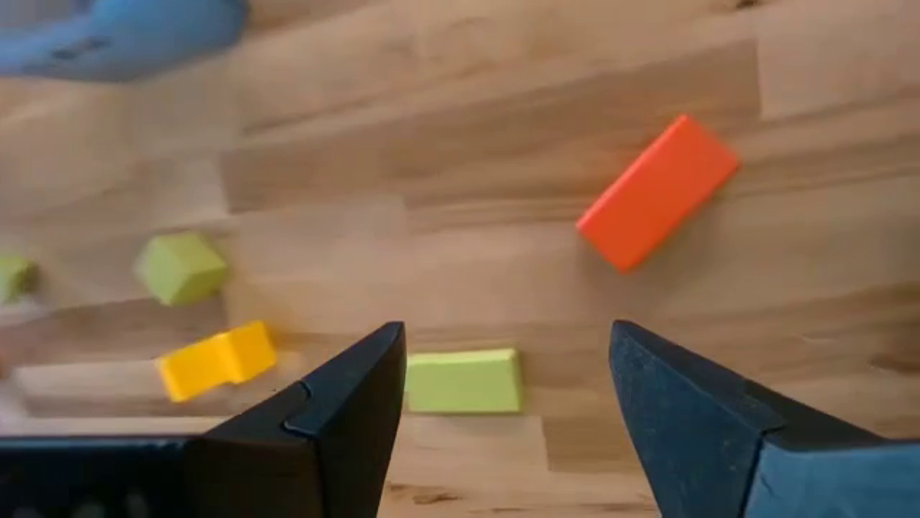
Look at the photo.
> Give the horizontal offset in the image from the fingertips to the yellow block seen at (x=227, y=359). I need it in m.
0.152 meters left
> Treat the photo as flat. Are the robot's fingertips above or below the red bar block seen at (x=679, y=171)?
below
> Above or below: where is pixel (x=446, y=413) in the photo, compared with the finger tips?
below
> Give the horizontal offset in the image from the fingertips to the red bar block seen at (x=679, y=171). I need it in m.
0.072 meters right
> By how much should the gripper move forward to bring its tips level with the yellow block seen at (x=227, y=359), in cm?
13.7 centimeters
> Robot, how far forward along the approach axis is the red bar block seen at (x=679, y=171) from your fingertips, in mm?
88 millimeters
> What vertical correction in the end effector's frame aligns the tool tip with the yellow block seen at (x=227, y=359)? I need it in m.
0.093 meters down
